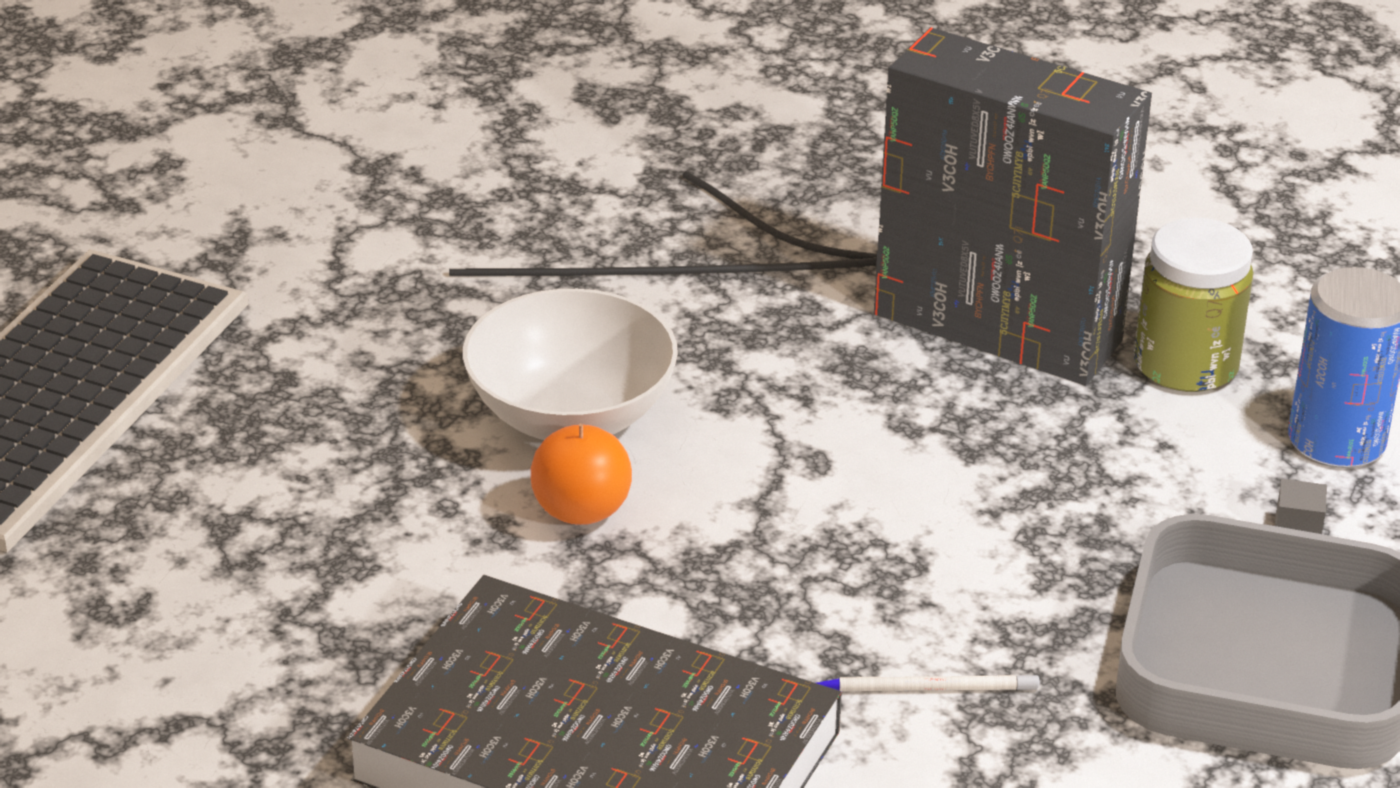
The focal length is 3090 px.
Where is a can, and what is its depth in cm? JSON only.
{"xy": [1348, 368], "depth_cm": 200.5}
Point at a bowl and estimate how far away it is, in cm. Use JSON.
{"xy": [570, 360], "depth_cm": 212.4}
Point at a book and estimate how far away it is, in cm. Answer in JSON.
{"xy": [585, 707], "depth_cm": 181.0}
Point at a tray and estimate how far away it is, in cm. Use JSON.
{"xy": [1265, 641], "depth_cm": 191.2}
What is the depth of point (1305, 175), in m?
2.345
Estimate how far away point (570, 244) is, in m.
2.257
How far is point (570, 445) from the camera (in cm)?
196.8
